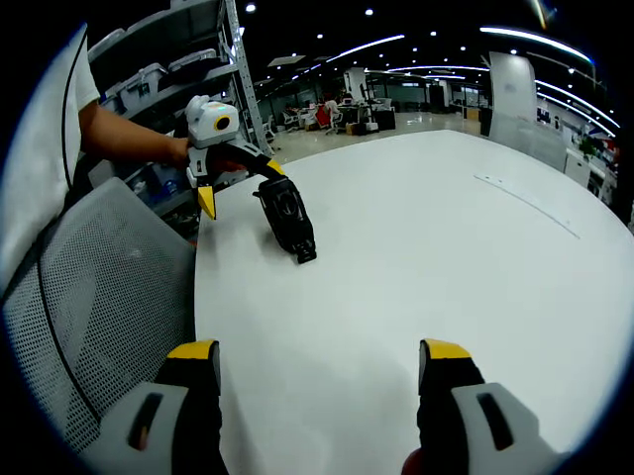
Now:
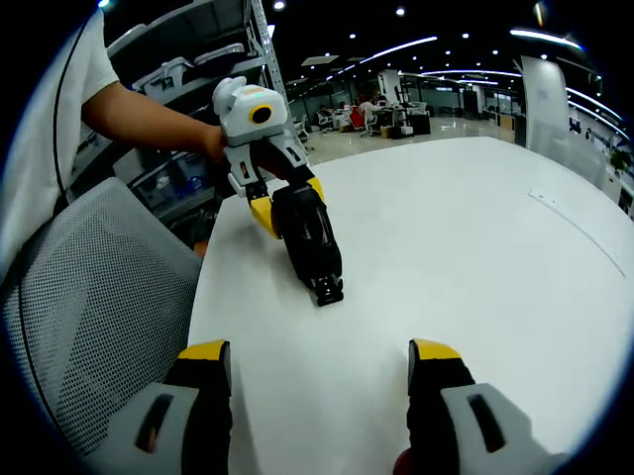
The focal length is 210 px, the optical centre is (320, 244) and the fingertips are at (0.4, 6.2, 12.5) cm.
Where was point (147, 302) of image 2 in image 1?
[151, 288]
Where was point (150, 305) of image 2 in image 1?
[154, 290]
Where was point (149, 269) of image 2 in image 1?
[150, 258]
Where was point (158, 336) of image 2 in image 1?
[165, 317]
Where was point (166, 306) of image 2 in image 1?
[169, 291]
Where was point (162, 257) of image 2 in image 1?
[161, 247]
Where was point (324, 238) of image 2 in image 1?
[299, 214]
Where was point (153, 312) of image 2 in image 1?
[157, 296]
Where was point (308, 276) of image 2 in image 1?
[289, 244]
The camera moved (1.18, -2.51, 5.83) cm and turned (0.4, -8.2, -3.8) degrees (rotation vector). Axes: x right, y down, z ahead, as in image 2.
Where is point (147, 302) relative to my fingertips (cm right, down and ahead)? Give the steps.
In image 1: (151, 288)
Lens distortion: too large to triangulate
Depth: about 16.9 cm
Right of the camera: about -19.5 cm
Down from the camera: about 6.5 cm
From the fingertips = (right, down, depth) - fingertips = (-19.5, 6.5, 16.9) - (0.4, 6.2, 12.5) = (-19.9, 0.3, 4.4) cm
Between the fingers? no
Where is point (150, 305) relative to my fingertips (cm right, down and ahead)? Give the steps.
In image 1: (154, 290)
Lens distortion: too large to triangulate
Depth: about 17.1 cm
Right of the camera: about -19.3 cm
Down from the camera: about 6.9 cm
From the fingertips = (right, down, depth) - fingertips = (-19.3, 6.9, 17.1) - (0.4, 6.2, 12.5) = (-19.7, 0.7, 4.6) cm
Between the fingers? no
